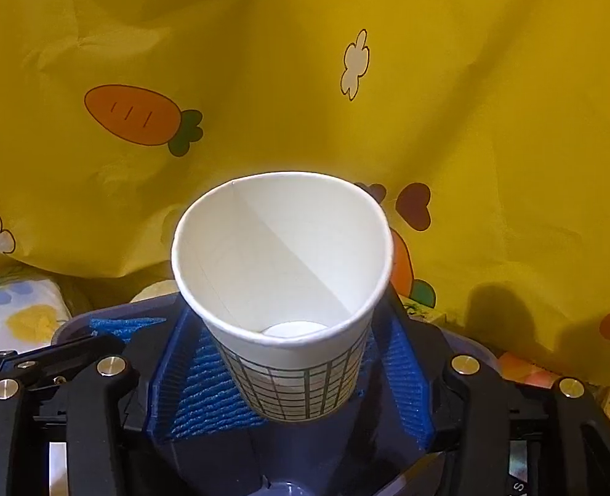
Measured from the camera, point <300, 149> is 44.4 cm away.
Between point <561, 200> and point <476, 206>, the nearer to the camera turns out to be point <561, 200>.
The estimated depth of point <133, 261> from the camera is 49.8 cm.
